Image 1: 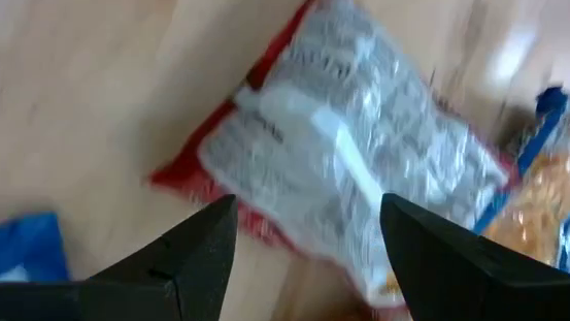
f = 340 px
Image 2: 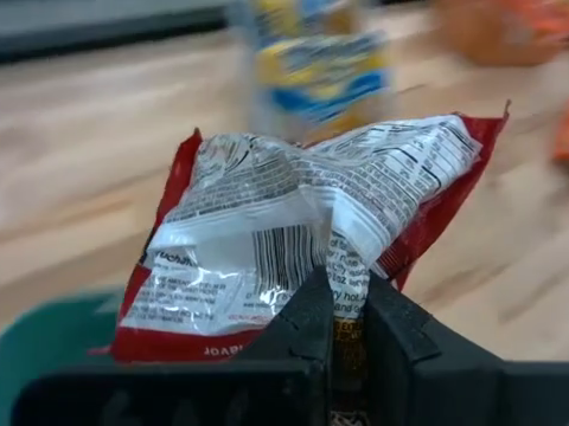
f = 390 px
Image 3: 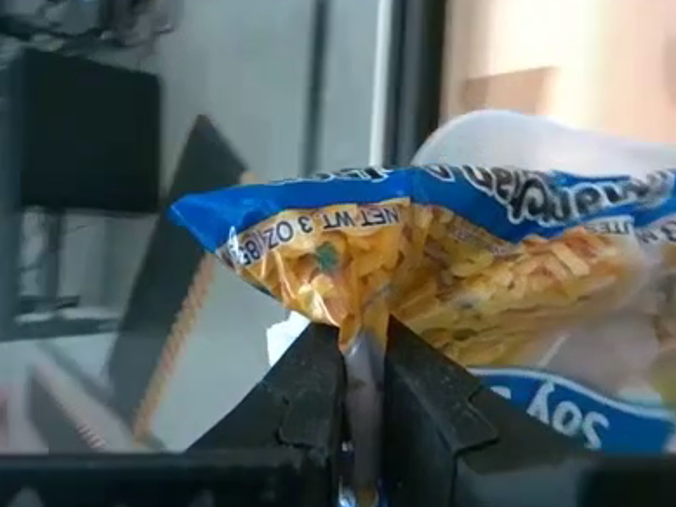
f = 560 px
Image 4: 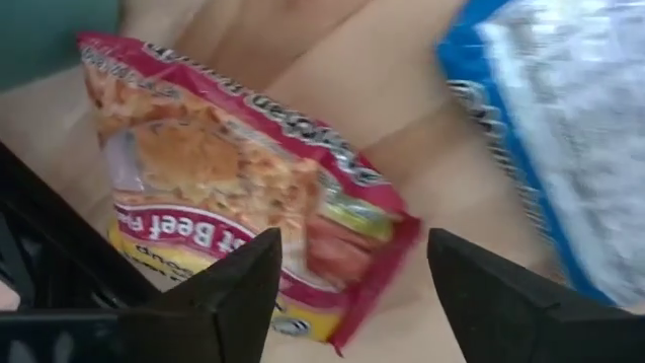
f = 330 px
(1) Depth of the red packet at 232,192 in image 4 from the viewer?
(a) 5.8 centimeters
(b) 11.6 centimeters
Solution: (b)
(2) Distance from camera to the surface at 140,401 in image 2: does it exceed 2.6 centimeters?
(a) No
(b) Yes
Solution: (b)
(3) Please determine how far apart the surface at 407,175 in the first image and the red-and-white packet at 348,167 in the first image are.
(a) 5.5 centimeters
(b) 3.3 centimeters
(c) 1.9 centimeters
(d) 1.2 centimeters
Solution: (b)
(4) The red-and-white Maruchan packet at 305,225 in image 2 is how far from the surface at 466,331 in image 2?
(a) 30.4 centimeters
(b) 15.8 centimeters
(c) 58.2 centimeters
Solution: (a)
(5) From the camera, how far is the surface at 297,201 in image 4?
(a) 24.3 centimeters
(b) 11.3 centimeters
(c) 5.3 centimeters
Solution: (b)
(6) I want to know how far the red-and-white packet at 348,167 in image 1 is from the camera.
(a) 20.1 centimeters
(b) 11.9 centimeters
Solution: (b)
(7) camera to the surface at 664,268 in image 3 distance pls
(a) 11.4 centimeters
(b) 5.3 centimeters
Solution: (a)
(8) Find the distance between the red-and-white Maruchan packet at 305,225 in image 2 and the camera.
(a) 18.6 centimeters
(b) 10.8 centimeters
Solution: (b)
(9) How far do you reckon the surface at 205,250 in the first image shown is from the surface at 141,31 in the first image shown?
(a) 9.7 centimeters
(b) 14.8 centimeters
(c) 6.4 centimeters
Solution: (a)
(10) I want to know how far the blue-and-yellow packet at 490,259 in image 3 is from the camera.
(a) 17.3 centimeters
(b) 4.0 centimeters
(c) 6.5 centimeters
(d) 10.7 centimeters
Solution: (d)
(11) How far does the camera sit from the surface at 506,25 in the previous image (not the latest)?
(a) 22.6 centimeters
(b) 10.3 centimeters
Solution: (a)
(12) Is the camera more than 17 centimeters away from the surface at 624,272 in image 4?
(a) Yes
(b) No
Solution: (b)
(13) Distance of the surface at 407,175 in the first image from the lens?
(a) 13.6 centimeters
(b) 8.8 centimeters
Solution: (a)
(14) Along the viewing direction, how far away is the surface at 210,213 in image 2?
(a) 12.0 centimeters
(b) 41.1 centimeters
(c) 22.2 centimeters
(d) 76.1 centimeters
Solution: (a)
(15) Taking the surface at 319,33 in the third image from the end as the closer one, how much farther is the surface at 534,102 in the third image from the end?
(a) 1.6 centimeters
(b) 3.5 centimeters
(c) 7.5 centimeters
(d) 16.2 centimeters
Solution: (d)
